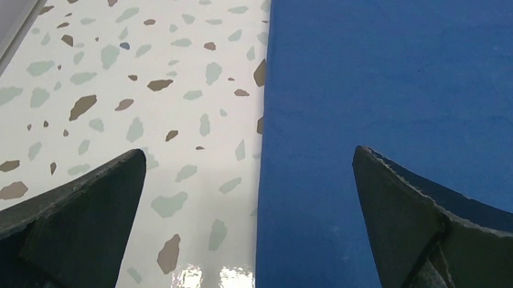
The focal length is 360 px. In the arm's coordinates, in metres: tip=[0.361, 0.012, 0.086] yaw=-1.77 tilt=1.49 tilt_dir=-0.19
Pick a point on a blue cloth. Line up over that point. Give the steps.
Blue cloth: pixel (413, 39)
Going straight down, the gripper lands at: (265, 215)
Gap right in the image ≈ 0.117 m
Gap up in the image ≈ 0.132 m
Image right, in the arm's axes = (cos(yaw), sin(yaw)) = (cos(-1.77), sin(-1.77)) = (-0.198, -0.980)
Image up, in the arm's axes = (-sin(yaw), cos(yaw)) = (0.980, -0.198)
Move = gap right × image right + gap up × image up = 0.117 × (-0.198, -0.980) + 0.132 × (0.980, -0.198) = (0.106, -0.141) m
Target = tip + move = (0.361, 0.012) + (0.106, -0.141) = (0.467, -0.129) m
Distance to move = √(0.106² + (-0.141)²) = 0.176 m
Lined up to begin with (within 0.02 m)? 0.176 ≥ 0.02, so no
